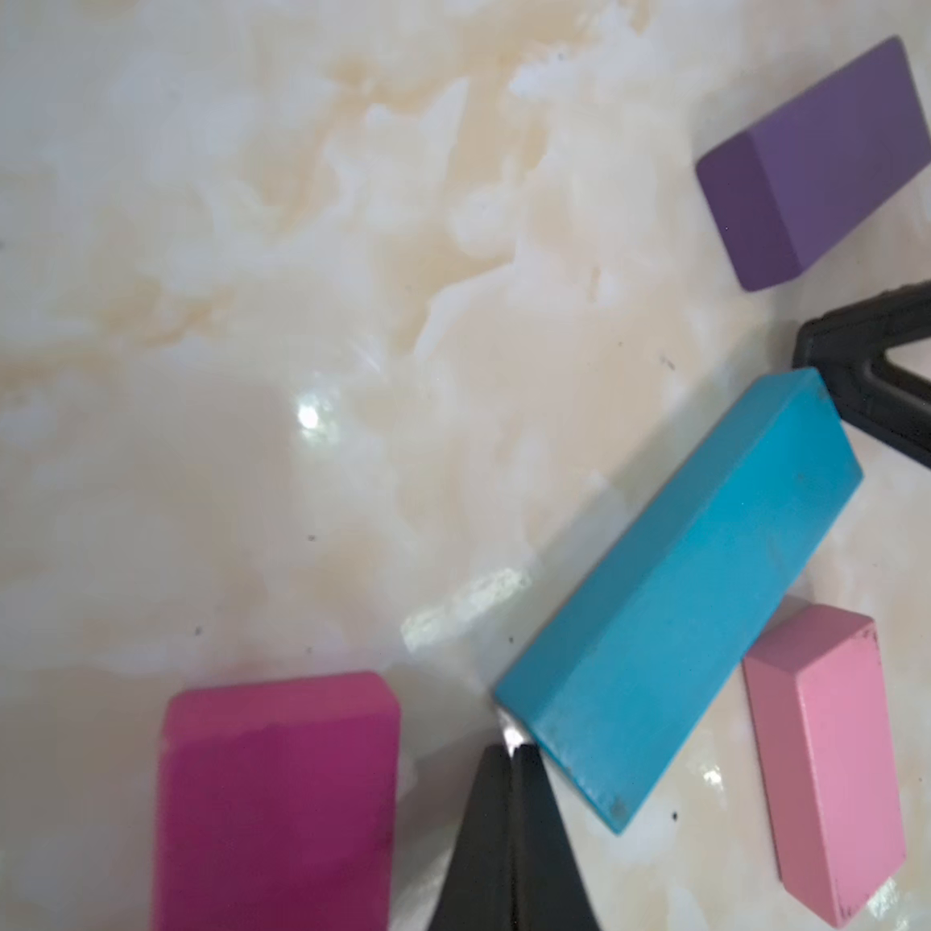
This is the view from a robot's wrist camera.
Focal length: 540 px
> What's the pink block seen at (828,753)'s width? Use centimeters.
3.1 centimeters
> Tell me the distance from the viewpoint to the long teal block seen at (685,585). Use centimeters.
9.6 centimeters
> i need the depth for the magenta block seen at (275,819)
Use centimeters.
6.8 centimeters
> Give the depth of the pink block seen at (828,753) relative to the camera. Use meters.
0.117 meters
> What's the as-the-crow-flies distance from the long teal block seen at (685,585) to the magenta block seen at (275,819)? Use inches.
2.8 inches
